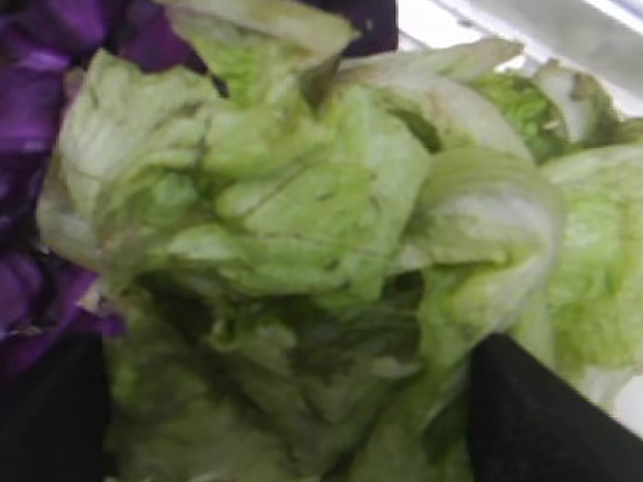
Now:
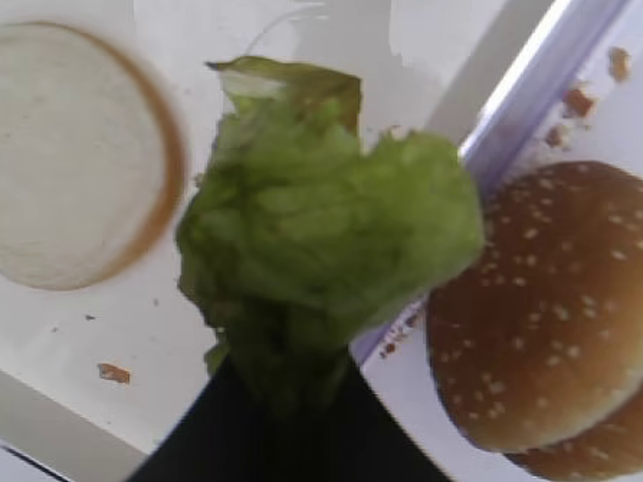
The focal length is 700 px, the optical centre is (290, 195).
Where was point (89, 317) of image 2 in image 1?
out of view
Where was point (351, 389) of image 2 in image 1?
on the gripper
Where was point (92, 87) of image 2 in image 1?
out of view
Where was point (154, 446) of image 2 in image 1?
out of view
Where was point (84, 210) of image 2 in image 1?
out of view
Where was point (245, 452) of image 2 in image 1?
on the gripper
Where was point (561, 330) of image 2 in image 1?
out of view
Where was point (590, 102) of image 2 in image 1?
out of view
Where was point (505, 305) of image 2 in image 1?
out of view
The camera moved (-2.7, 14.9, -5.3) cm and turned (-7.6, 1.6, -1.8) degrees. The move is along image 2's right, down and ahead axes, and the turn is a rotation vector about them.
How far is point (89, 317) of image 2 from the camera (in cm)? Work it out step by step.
Match in image 1: out of view, so can't triangulate
Depth by eye ~ 27.5 cm
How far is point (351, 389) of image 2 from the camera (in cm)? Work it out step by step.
Match in image 1: it moves with the camera, so can't triangulate
Depth by eye ~ 9.6 cm
